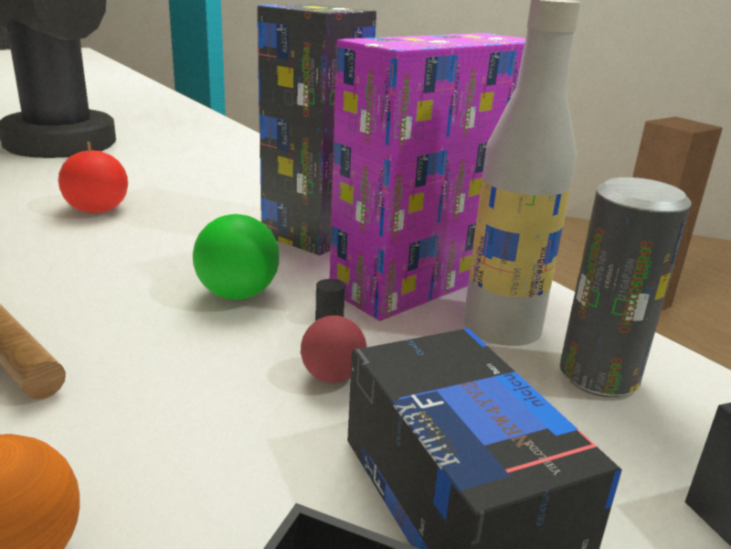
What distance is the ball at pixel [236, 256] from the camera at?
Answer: 19.0 inches
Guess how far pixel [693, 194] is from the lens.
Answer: 86.4 inches
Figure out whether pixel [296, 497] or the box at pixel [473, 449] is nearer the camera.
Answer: the box at pixel [473, 449]
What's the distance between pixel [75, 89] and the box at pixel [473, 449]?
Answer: 30.1 inches
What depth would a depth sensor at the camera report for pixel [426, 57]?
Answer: 17.1 inches
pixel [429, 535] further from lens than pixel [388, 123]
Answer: no
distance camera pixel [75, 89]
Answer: 33.2 inches
